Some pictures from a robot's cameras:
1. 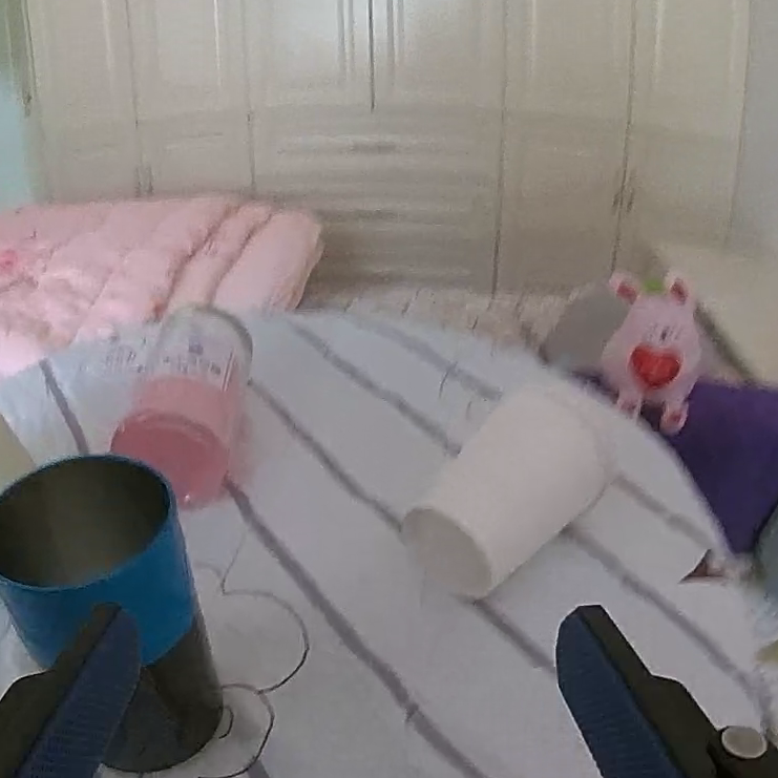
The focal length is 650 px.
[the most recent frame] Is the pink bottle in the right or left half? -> Left.
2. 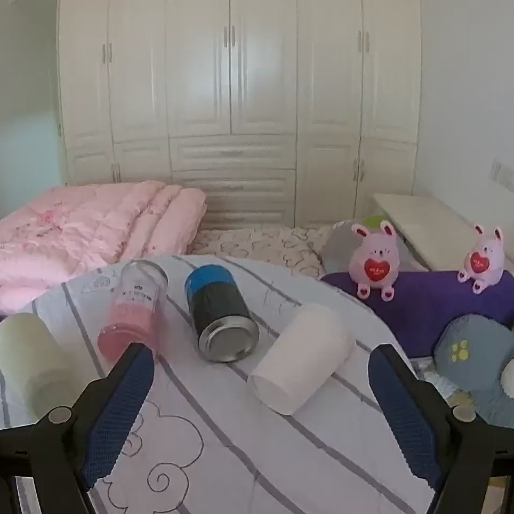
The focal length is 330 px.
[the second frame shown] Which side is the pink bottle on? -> Left.
